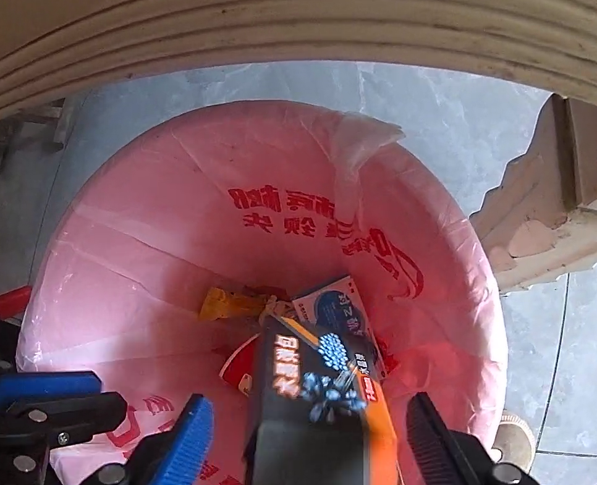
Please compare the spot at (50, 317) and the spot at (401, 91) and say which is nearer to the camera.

the spot at (50, 317)

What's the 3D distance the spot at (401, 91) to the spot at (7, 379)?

51.0 cm

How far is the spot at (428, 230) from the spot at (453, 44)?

9.9 cm

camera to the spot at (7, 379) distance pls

11.0 cm

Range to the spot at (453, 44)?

7.4 cm

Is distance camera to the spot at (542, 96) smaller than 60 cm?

yes

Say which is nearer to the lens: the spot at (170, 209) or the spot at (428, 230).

the spot at (428, 230)

